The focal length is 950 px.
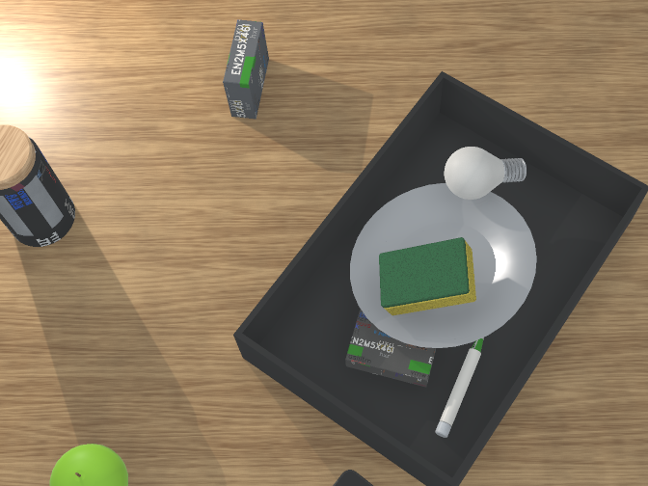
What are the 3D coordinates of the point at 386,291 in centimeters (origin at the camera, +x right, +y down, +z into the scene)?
(6.3, 5.0, 96.7)

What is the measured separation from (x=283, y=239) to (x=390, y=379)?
0.662 feet

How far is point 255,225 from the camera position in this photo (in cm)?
108.0

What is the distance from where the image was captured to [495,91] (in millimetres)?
1139

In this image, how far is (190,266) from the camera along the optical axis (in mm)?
1062

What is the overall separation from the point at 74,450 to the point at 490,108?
1.856ft

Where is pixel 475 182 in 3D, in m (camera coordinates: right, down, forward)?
(0.158, -0.063, 0.986)

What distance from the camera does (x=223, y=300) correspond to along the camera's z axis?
3.423 feet

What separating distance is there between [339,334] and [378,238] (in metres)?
0.113

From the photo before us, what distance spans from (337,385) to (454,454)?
0.140m

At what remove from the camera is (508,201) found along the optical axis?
3.522ft

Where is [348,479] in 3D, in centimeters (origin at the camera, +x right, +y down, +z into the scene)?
(2.5, 23.6, 94.7)

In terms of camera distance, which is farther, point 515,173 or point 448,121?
point 448,121

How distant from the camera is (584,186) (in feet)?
3.471

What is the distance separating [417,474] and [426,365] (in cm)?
11.0

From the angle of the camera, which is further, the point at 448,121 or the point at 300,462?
the point at 448,121

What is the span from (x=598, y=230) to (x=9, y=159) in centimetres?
63.1

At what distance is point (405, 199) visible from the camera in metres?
1.050

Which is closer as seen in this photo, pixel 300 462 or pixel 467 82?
pixel 300 462

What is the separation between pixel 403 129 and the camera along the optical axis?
1040 millimetres

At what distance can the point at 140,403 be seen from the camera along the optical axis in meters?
0.999
